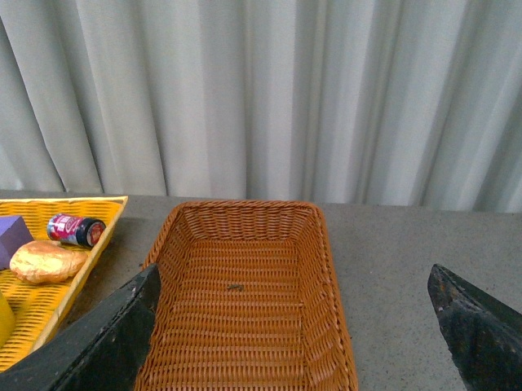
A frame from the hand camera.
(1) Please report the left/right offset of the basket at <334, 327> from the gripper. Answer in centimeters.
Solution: Right 6.8 cm.
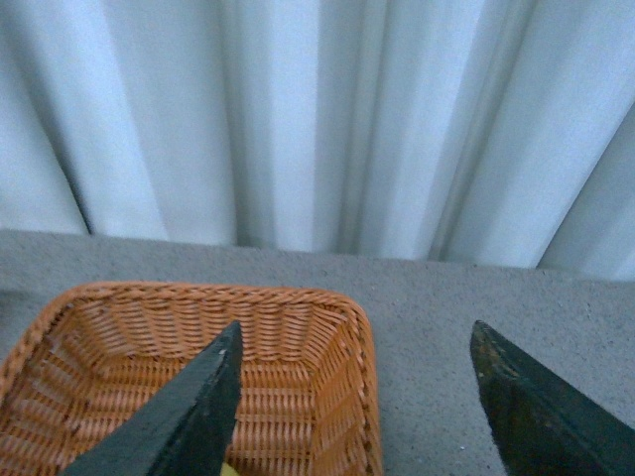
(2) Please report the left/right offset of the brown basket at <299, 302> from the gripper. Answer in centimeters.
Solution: Left 2.3 cm.
